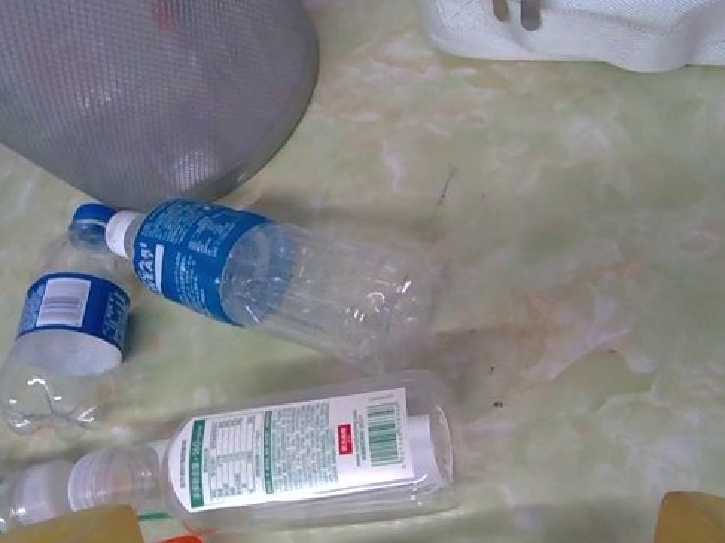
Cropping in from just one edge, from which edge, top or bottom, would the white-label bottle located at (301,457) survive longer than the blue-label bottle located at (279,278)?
top
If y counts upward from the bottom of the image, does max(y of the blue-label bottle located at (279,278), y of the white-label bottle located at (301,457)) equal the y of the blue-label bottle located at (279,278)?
yes
